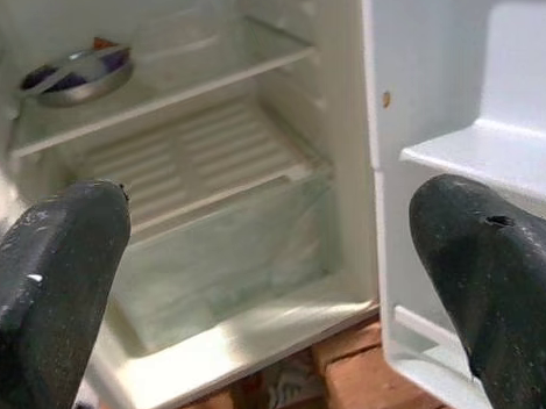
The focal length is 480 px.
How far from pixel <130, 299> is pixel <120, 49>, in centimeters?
Approximately 35.6cm.
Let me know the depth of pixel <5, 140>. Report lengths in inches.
The depth is 20.3in.
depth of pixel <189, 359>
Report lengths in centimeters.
Maybe 74.3cm.
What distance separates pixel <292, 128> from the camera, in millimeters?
Around 759mm.
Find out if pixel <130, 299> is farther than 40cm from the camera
Yes
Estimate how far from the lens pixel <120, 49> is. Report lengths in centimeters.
Roughly 62.6cm from the viewpoint.
